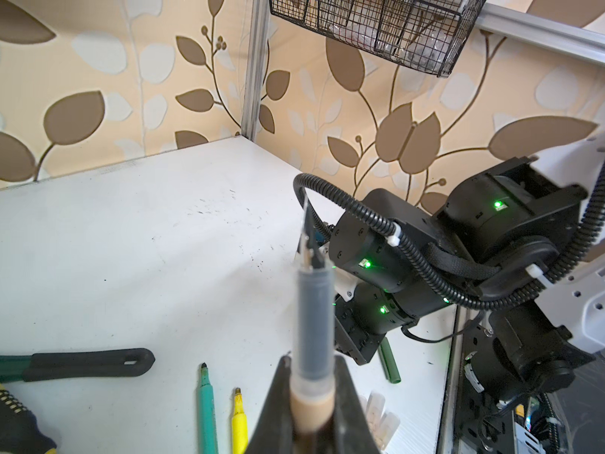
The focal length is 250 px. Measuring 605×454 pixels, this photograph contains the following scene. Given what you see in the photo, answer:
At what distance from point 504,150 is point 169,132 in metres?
0.750

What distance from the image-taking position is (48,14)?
0.392 metres

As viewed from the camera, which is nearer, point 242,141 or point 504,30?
point 504,30

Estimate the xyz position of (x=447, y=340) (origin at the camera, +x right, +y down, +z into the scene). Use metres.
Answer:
(0.240, 0.175, 0.408)

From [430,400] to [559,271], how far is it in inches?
10.01

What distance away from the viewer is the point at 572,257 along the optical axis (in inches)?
6.12

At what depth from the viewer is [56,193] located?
0.442 meters

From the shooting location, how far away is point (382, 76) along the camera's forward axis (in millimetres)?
572

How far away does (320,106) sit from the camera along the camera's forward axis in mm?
685

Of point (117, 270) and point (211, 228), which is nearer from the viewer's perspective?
point (117, 270)

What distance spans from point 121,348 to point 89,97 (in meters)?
0.434

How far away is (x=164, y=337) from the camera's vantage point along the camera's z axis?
31.3 centimetres

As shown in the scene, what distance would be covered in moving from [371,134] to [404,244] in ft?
1.732

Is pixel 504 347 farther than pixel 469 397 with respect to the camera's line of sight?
No

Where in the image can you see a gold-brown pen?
(313, 314)

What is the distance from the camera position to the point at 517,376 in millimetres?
298

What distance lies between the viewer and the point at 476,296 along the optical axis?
0.599 ft

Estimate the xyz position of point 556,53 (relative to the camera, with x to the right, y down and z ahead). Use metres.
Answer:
(0.426, -0.273, 0.406)
